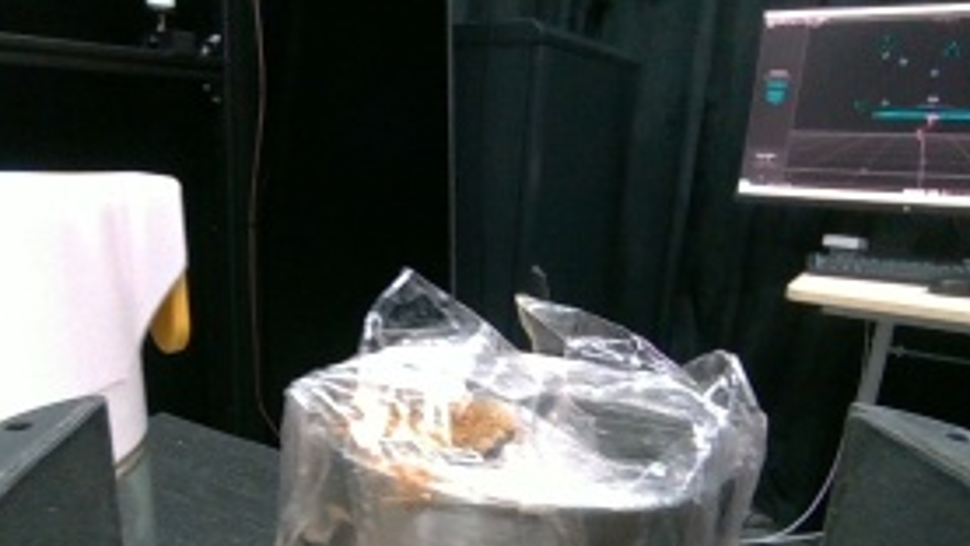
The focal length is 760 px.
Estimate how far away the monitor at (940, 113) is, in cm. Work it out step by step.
Actual size ≈ 35.3 cm
Edge pixels: (935, 208), (946, 6)
Size in pixels = √((946 − 935)² + (208 − 6)²) = 202 px
Distance = focal length × actual size ÷ size in pixels = 760 × 35.3 ÷ 202 = 132.8 cm
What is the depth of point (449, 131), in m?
1.279
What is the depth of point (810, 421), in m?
1.821
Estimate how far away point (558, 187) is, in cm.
152.6
